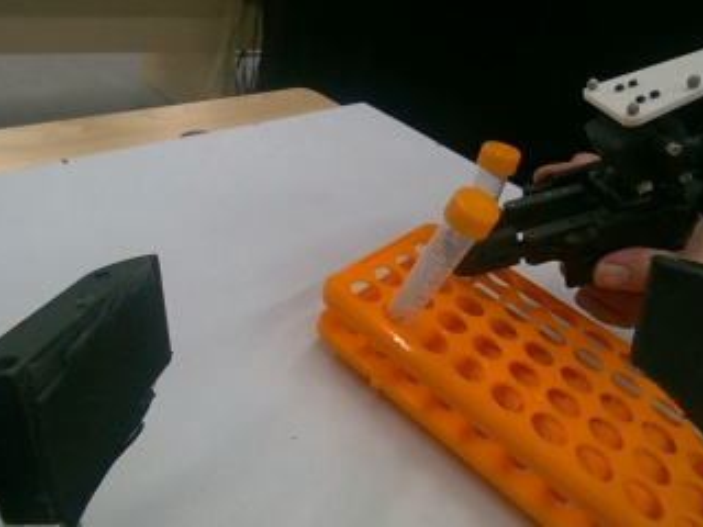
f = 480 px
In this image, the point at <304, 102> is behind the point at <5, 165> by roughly twenty-seven centimetres.
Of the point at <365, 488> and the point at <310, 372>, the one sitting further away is the point at <310, 372>.
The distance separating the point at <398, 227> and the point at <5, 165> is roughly thirty-two centimetres.
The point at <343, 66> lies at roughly one hundred forty-seven centimetres from the camera.
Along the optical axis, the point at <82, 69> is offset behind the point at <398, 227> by one hundred sixty-five centimetres.
